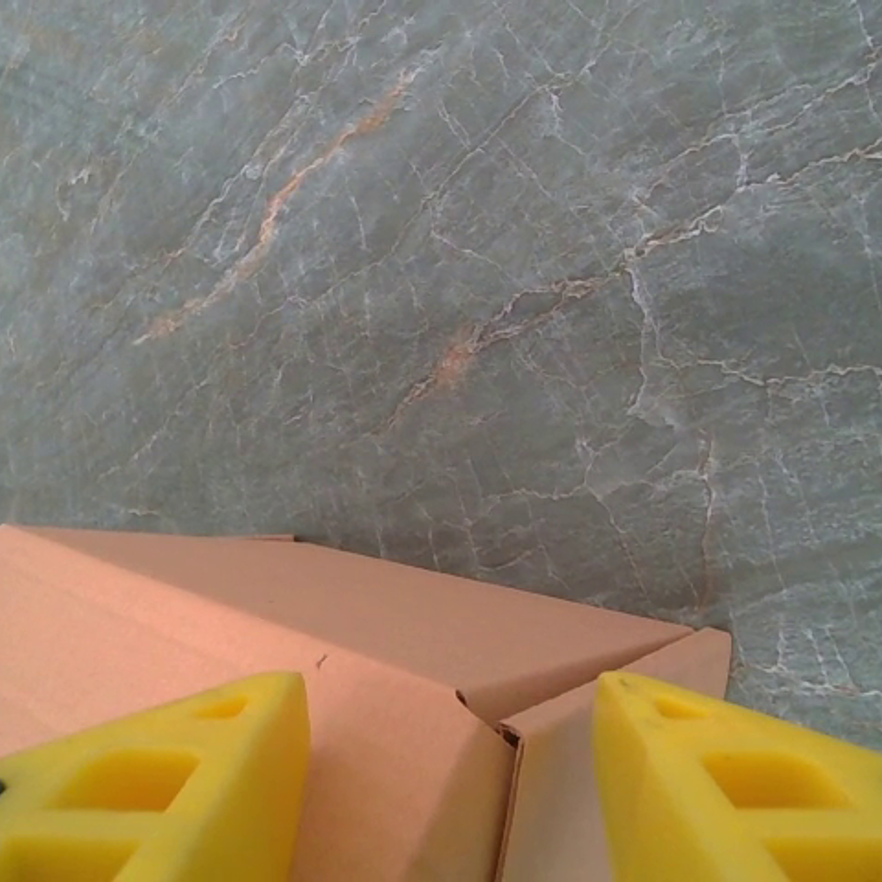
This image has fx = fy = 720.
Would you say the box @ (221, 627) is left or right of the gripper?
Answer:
left
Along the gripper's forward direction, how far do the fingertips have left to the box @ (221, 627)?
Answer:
around 0.025 meters
